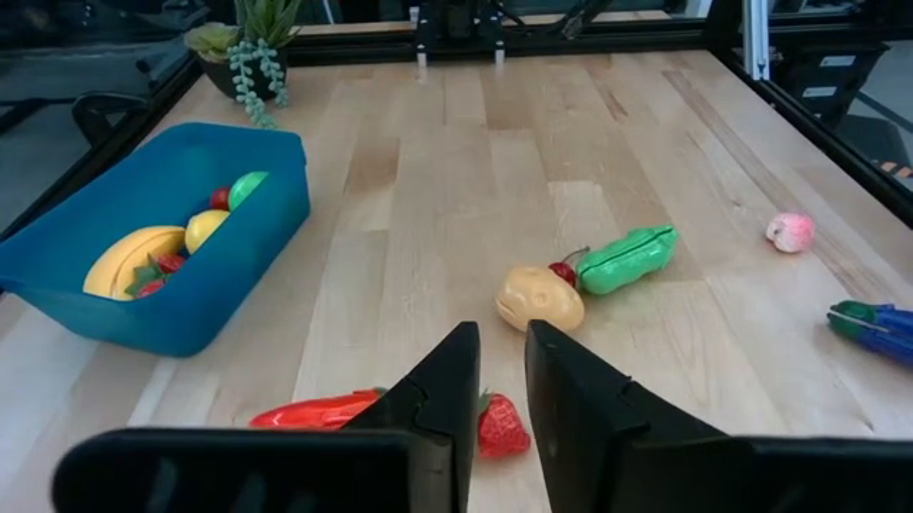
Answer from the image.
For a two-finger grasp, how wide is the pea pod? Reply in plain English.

Maybe 28 mm.

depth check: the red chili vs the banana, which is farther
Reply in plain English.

The banana, I'd say.

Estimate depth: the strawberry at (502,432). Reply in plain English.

Roughly 233 mm.

